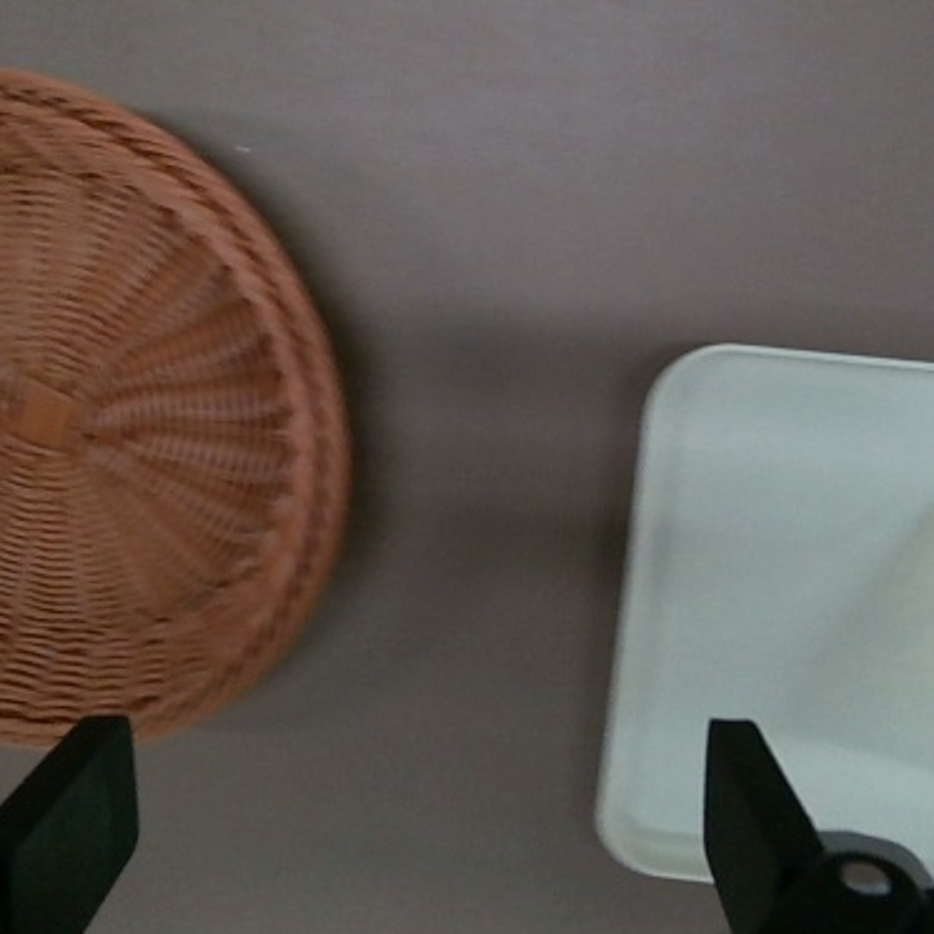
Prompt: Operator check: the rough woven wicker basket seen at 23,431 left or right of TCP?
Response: In the photo, the rough woven wicker basket seen at 23,431 is found to the left of the gripper.

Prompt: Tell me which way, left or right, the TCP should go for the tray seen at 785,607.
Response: To center on the tray seen at 785,607, the arm must translate right.

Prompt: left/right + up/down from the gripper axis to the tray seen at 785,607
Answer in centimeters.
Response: Aligning the claw with the tray seen at 785,607 in the gripper frame takes 14.5 cm right and 8.0 cm down.

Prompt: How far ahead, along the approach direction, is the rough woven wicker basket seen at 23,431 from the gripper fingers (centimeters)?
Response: In the gripper's forward direction, the gap from the tips to the rough woven wicker basket seen at 23,431 measures 28.8 cm.

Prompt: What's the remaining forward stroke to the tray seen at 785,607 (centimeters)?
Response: The remaining forward travel before the fingers are even with the tray seen at 785,607 is 27.2 cm.

